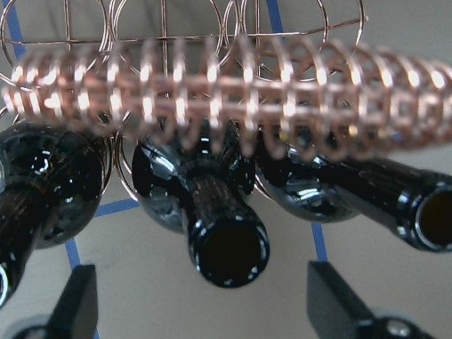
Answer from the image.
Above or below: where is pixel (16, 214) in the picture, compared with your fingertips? Pixel (16, 214) appears above the fingertips in the picture.
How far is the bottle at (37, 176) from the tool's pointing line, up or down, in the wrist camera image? In the wrist view, the vertical jog that puts the tool tip in line with the bottle at (37, 176) is 28 millimeters up.
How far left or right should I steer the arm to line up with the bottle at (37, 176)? The left-right offset of the bottle at (37, 176) with respect to the end effector is 76 millimeters to the left.
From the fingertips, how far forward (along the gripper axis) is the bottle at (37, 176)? The fingertips would draw even with the bottle at (37, 176) after a forward move of 46 millimeters.
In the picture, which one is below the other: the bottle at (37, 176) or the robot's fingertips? In the picture, the robot's fingertips are below the bottle at (37, 176).
